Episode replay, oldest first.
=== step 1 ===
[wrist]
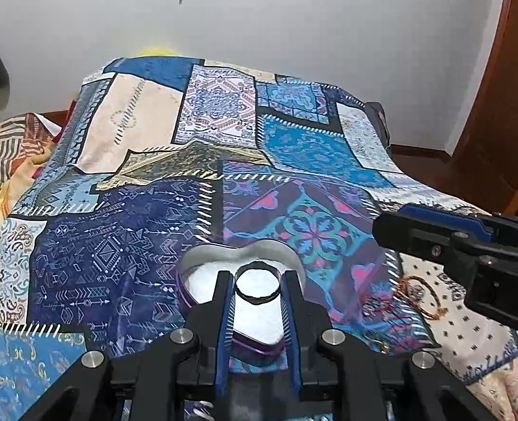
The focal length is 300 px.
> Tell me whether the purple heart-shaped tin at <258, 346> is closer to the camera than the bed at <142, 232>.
yes
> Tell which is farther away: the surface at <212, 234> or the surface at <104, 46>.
the surface at <104, 46>
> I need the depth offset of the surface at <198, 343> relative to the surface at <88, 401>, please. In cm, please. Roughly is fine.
approximately 3 cm
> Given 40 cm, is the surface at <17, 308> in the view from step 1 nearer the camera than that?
yes
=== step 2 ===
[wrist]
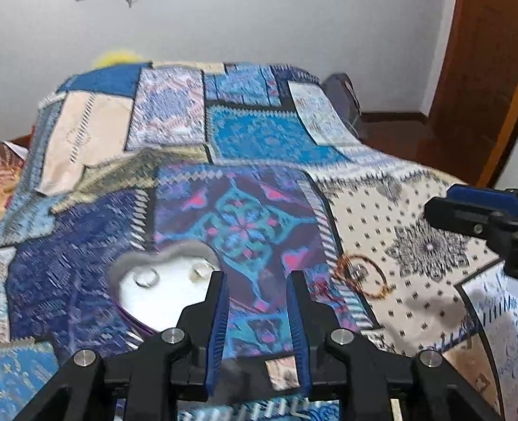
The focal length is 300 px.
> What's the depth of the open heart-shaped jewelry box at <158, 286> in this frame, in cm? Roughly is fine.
approximately 23 cm
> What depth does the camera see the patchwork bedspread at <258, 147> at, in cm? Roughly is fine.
approximately 56 cm
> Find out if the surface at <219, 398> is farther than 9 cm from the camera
yes
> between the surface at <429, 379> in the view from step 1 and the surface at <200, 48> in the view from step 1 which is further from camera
the surface at <200, 48> in the view from step 1
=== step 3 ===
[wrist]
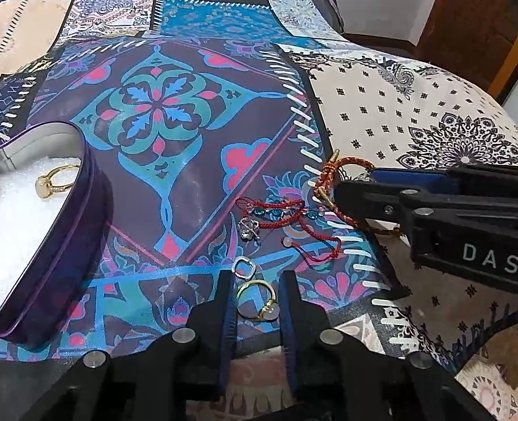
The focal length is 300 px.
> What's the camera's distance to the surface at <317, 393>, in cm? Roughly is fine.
approximately 6 cm
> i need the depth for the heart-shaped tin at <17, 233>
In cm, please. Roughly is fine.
approximately 9 cm
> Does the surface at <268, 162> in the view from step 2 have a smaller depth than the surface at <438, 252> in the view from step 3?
no
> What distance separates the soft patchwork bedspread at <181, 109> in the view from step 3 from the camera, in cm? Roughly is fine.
approximately 16 cm
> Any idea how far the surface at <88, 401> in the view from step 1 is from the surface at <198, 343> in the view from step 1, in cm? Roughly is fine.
approximately 4 cm
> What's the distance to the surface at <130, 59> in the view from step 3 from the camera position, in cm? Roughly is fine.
approximately 18 cm
